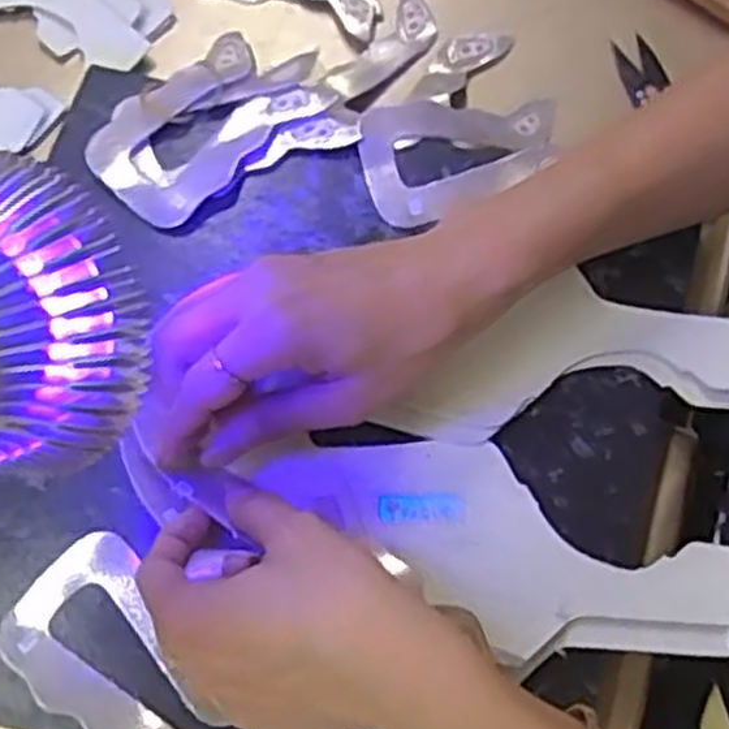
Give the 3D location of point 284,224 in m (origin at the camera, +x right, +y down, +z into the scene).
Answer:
(-0.037, -0.064, 0.442)

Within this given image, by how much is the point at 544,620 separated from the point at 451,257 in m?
0.149

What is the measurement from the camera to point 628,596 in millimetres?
379

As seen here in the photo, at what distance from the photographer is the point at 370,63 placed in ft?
1.636

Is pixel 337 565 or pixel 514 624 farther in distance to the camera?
pixel 514 624

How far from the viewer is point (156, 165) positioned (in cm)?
46.4

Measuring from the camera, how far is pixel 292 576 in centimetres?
31.1

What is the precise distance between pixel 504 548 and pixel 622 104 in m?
0.242

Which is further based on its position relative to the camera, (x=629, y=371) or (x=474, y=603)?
(x=629, y=371)

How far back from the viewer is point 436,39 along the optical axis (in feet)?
1.662

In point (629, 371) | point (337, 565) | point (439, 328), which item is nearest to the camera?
point (337, 565)

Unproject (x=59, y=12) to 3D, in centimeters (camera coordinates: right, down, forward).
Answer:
(-16.2, -18.6, 51.0)

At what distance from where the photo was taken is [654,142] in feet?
1.274

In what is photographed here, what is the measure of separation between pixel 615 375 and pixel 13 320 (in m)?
0.262

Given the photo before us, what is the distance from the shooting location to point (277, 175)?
0.453m

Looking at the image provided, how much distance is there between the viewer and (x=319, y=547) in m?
0.319

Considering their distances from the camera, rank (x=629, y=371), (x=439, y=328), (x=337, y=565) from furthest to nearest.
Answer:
(x=629, y=371) > (x=439, y=328) > (x=337, y=565)

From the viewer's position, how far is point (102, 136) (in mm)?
455

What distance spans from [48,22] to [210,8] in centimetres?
8.6

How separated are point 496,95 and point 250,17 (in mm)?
139

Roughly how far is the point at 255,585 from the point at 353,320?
10.3cm

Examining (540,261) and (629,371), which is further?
(629,371)

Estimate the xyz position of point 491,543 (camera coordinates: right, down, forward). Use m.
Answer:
(0.052, 0.074, 0.385)
